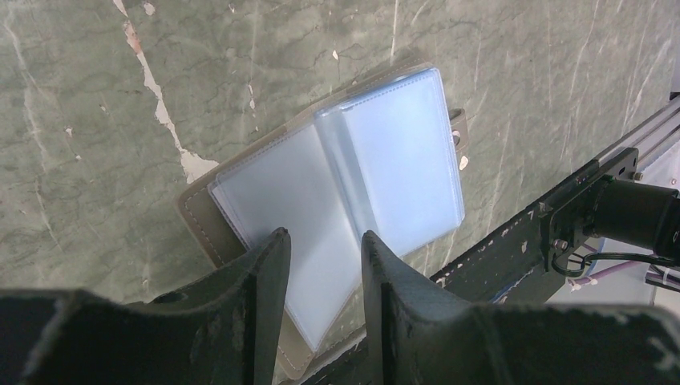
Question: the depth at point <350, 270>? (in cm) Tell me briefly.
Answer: That's 20.0 centimetres.

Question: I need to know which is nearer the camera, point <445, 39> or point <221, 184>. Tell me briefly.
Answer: Going with point <221, 184>.

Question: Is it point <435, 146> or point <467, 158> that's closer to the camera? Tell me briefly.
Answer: Going with point <435, 146>.

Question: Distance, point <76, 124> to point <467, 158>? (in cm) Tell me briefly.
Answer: 22.4 centimetres or so.

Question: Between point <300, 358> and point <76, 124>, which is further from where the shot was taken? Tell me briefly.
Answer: It would be point <300, 358>.

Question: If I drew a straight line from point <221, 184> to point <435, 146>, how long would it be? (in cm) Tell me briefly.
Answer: I get 11.3 centimetres.

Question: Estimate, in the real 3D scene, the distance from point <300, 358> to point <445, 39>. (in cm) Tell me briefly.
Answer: 20.9 centimetres

